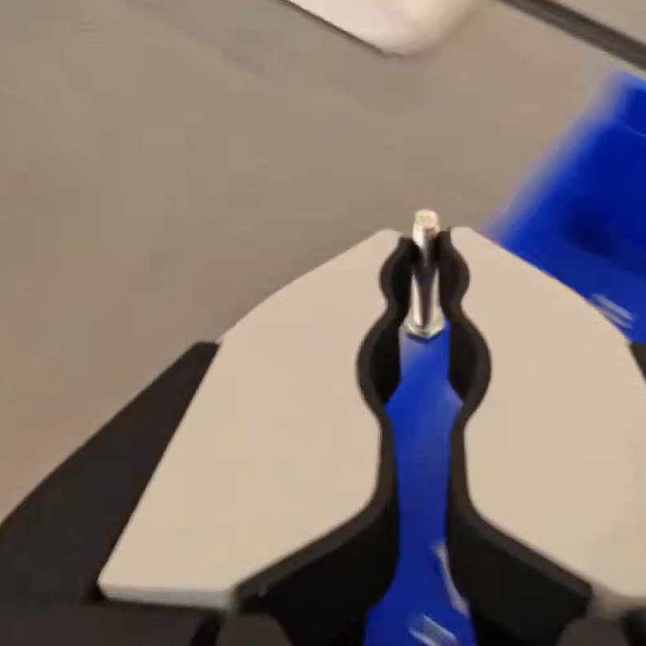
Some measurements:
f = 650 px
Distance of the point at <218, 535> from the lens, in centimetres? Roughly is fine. 7
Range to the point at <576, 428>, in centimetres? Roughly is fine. 8
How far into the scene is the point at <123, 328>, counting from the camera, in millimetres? 368
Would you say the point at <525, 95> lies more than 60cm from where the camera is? no
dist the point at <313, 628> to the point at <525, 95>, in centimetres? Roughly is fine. 41
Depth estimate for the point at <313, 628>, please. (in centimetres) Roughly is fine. 7
